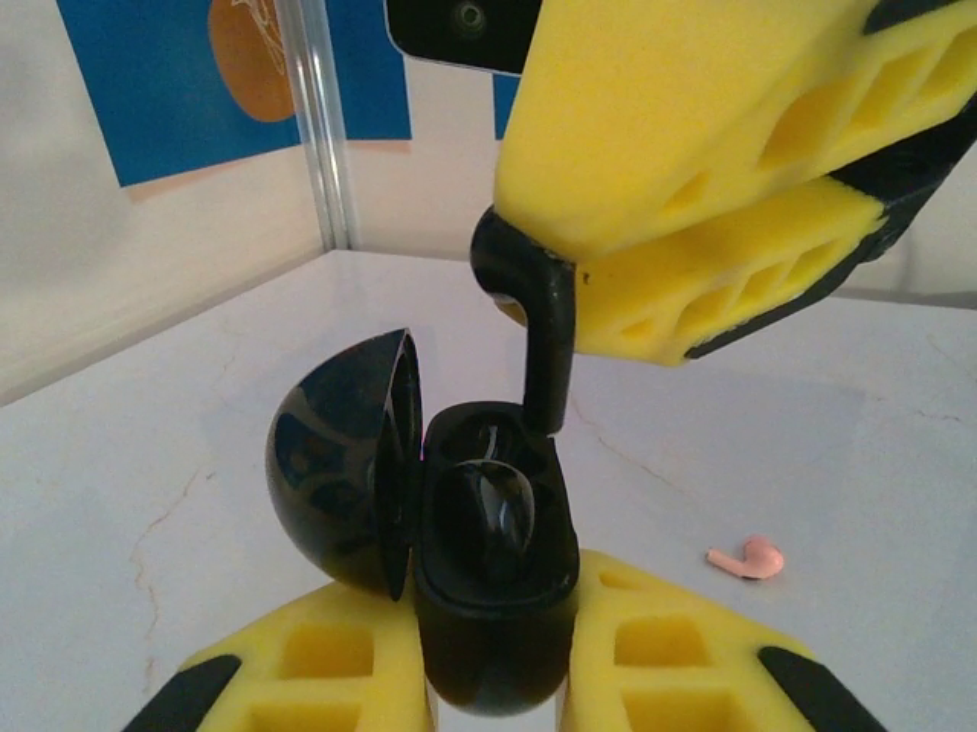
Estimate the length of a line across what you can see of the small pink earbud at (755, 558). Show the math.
Physical size ≈ 3.3 cm
Opposite edges: (706, 558), (783, 558)
Size in the image = 783 − 706 = 77 px
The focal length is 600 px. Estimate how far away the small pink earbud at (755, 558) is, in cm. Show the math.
Distance = focal length × physical size ÷ size in the image = 600 × 3.3 ÷ 77 = 25.7 cm
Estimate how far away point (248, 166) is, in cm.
67.2
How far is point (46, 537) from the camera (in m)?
0.32
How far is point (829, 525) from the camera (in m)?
0.29
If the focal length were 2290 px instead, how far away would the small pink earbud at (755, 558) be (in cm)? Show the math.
Distance = focal length × physical size ÷ size in the image = 2290 × 3.3 ÷ 77 = 98.1 cm
